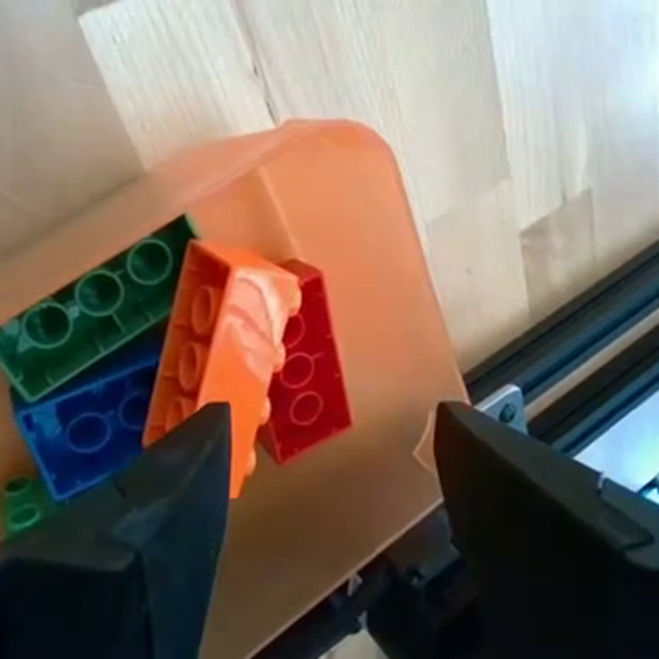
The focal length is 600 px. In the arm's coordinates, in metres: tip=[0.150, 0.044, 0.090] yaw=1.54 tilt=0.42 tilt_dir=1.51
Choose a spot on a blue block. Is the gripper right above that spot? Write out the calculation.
Blue block: pixel (81, 427)
Spot straight below the gripper: (251, 339)
Gap right in the picture ≈ -0.042 m
Gap up in the picture ≈ -0.031 m
Picture right, in the arm's axes = (cos(yaw), sin(yaw)) = (cos(1.54), sin(1.54)) = (0.031, 1.000)
Picture up, in the arm's axes = (-sin(yaw), cos(yaw)) = (-1.000, 0.031)
Move = gap right · picture right + gap up · picture up = -0.042 · (0.031, 1.000) + (-0.031) · (-1.000, 0.031) = (0.030, -0.043) m
Goal = tip + move = (0.150, 0.044) + (0.030, -0.043) = (0.180, 0.001) m
Length of the move = √(0.030² + (-0.043)²) = 0.052 m
Lined up (within 0.02 m)? 0.052 ≥ 0.02, so no
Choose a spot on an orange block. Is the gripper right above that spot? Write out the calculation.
Orange block: pixel (237, 301)
Spot straight below the gripper: (251, 339)
Gap right in the picture ≈ -0.004 m
Gap up in the picture ≈ 0.011 m
Picture right, in the arm's axes = (cos(yaw), sin(yaw)) = (cos(1.54), sin(1.54)) = (0.031, 1.000)
Picture up, in the arm's axes = (-sin(yaw), cos(yaw)) = (-1.000, 0.031)
Move = gap right · picture right + gap up · picture up = -0.004 · (0.031, 1.000) + 0.011 · (-1.000, 0.031) = (-0.011, -0.004) m
Goal = tip + move = (0.150, 0.044) + (-0.011, -0.004) = (0.139, 0.040) m
Length of the move = √((-0.011)² + (-0.004)²) = 0.012 m
Lined up (within 0.02 m)? 0.012 < 0.02, so yes
